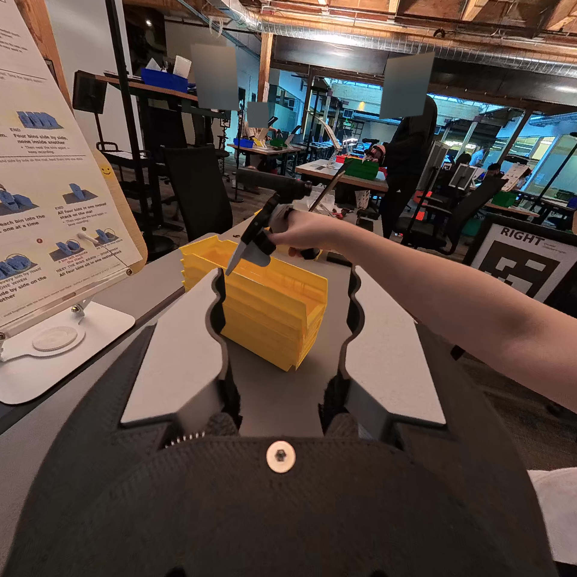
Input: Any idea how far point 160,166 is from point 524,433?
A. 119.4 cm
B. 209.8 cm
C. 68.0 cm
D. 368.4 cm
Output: D. 368.4 cm
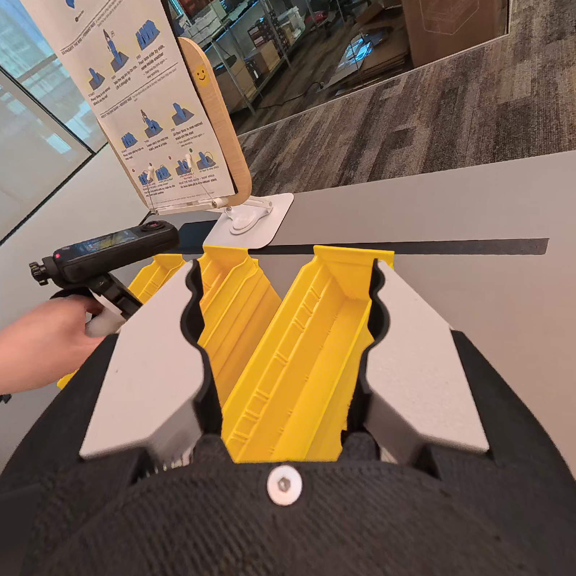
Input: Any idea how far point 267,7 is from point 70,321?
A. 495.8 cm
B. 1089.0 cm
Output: A. 495.8 cm
